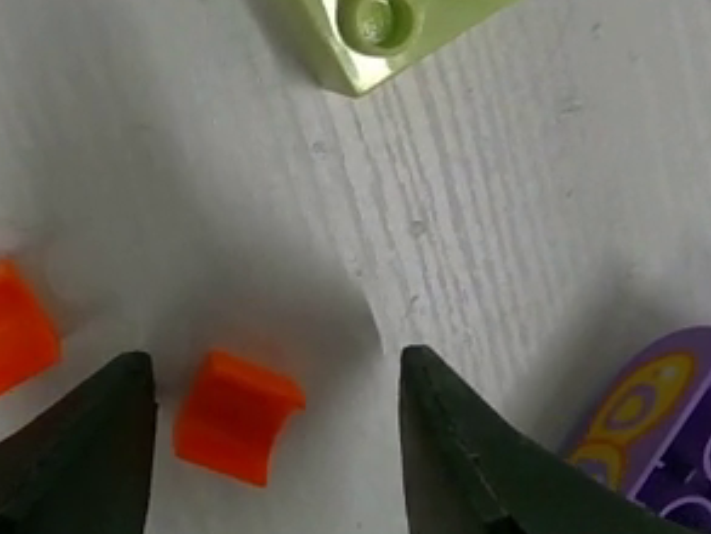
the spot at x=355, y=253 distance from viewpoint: 15.6 cm
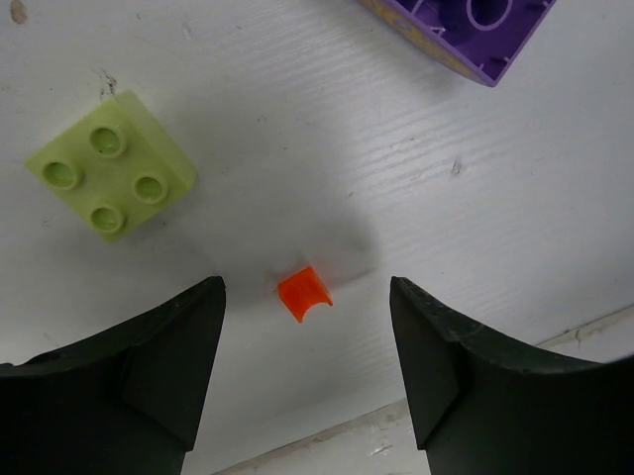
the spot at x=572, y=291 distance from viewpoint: 18.8 cm
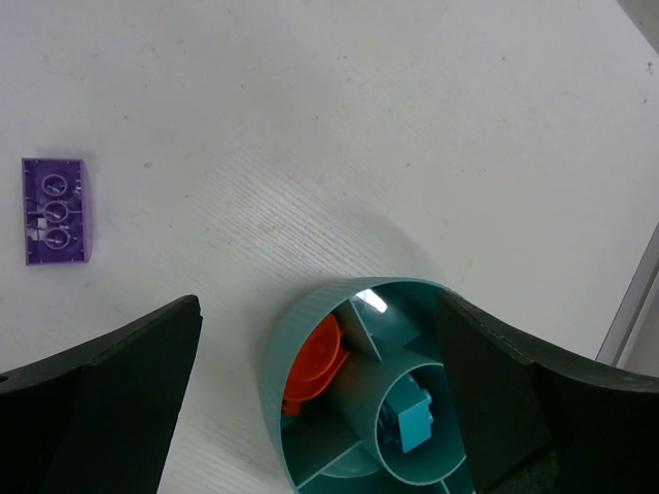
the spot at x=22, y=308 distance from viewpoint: 25.1 cm
